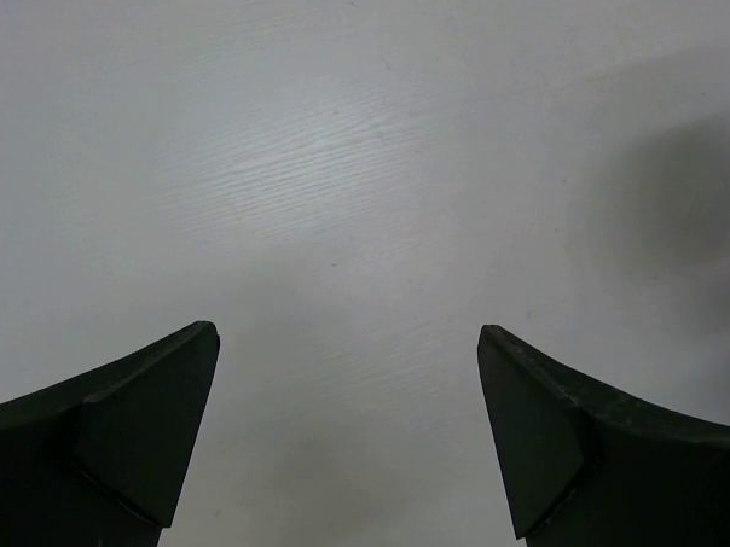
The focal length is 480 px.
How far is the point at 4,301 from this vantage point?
1.146ft

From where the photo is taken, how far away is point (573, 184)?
41.3 cm

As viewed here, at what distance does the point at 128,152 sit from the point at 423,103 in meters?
0.237

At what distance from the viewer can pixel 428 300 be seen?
394 millimetres

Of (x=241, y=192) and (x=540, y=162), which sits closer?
(x=241, y=192)

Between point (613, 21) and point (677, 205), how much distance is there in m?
0.174

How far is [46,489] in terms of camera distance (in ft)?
0.237

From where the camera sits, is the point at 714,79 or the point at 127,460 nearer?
the point at 127,460

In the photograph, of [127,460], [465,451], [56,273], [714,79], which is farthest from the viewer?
[714,79]

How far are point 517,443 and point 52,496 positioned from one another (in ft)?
0.305

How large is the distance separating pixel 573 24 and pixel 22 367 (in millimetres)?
530

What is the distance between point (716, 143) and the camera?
433 mm

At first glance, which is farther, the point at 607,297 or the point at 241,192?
the point at 607,297

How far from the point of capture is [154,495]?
0.108 m

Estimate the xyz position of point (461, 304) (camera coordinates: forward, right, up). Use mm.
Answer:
(398, 80, -26)

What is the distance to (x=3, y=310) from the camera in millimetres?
349

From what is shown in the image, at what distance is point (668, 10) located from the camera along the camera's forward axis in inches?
16.85

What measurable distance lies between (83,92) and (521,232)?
0.365 metres

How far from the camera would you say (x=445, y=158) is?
39.7 centimetres

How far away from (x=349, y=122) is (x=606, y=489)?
35.6 centimetres

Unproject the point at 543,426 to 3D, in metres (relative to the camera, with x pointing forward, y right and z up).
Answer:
(0.094, 0.036, -0.031)

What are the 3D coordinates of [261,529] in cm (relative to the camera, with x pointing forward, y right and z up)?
(37.4, -8.3, -20.6)

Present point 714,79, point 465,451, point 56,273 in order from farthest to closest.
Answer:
point 714,79 > point 465,451 > point 56,273
